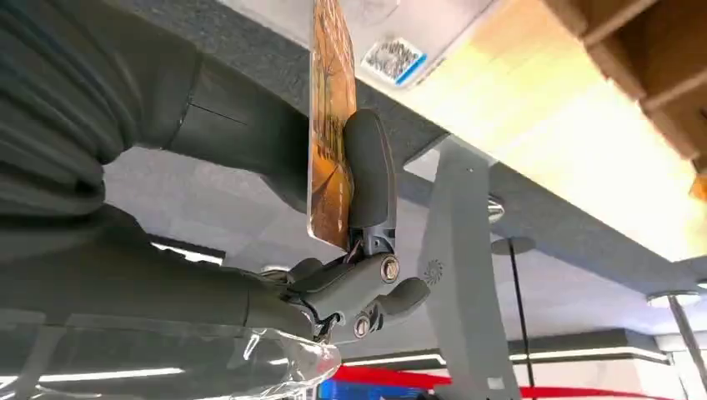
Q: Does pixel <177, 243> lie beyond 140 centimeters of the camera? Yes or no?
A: Yes
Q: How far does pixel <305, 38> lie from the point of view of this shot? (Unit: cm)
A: It's about 16.3 centimeters away.
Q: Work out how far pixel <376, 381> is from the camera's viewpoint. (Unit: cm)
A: 117.8 centimeters from the camera.
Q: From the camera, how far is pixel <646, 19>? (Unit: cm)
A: 10.8 centimeters or so.
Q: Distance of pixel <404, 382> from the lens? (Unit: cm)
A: The depth is 121.3 centimeters.
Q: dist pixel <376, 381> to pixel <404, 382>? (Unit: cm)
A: That's roughly 10.7 centimeters.
